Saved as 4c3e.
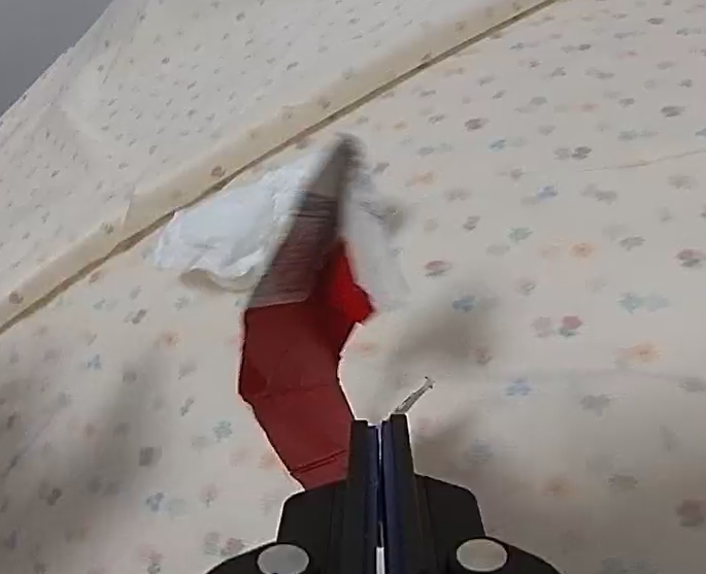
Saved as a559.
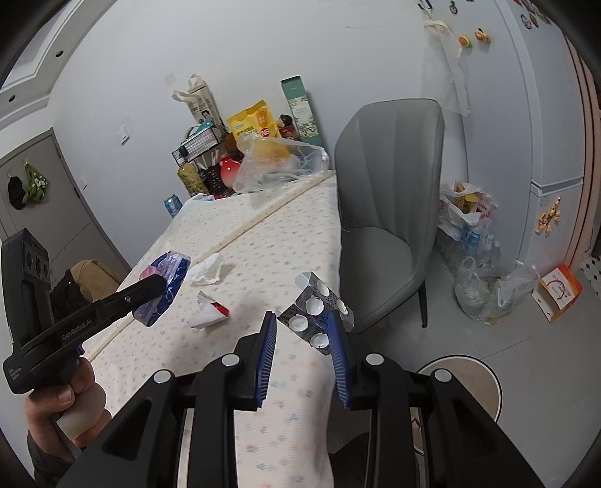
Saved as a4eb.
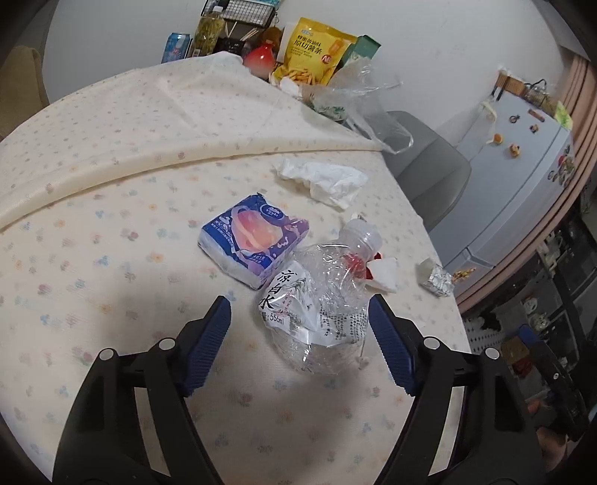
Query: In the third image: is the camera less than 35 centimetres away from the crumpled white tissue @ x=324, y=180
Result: Yes.
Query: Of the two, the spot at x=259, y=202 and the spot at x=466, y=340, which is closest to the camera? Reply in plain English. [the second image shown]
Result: Of the spot at x=259, y=202 and the spot at x=466, y=340, the lower depth value goes to the spot at x=259, y=202.
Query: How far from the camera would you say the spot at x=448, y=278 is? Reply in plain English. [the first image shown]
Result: Seen from the camera, the spot at x=448, y=278 lies at a depth of 22.3 centimetres.
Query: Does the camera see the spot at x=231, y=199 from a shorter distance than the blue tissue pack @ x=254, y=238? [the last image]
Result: No.
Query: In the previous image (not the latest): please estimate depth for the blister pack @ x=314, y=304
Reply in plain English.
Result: The camera sees the blister pack @ x=314, y=304 at a depth of 13.6 centimetres.
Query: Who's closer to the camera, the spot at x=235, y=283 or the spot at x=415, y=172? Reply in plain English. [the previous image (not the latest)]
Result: Between the spot at x=415, y=172 and the spot at x=235, y=283, the nearer to the camera turns out to be the spot at x=235, y=283.
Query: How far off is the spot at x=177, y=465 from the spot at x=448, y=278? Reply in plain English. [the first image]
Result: A straight line from the spot at x=448, y=278 to the spot at x=177, y=465 would be 11.6 centimetres long.
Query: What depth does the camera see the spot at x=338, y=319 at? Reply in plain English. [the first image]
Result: The camera sees the spot at x=338, y=319 at a depth of 14.2 centimetres.
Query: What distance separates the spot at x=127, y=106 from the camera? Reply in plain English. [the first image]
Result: From the lens, the spot at x=127, y=106 is about 45.1 centimetres away.
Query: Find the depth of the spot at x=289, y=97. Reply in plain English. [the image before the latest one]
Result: The spot at x=289, y=97 lies at roughly 80.8 centimetres from the camera.
